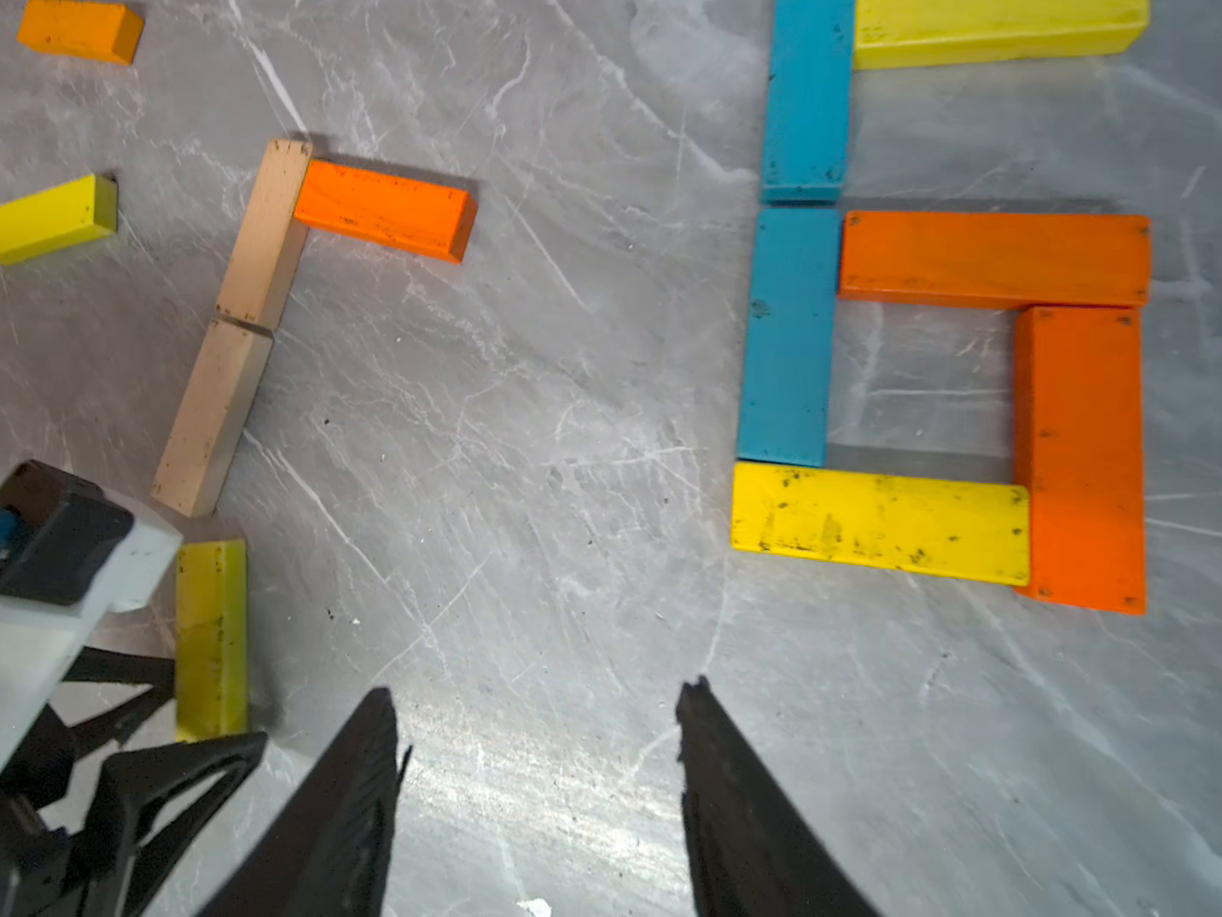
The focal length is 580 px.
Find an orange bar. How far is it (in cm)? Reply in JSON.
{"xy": [969, 260], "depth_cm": 20.0}
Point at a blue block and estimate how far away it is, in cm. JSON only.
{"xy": [810, 72], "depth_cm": 22.4}
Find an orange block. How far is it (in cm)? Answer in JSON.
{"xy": [1078, 367], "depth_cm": 18.8}
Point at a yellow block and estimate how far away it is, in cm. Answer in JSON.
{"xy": [935, 527], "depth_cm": 19.2}
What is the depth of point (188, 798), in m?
0.259
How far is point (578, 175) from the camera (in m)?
0.262
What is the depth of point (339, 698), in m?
0.261
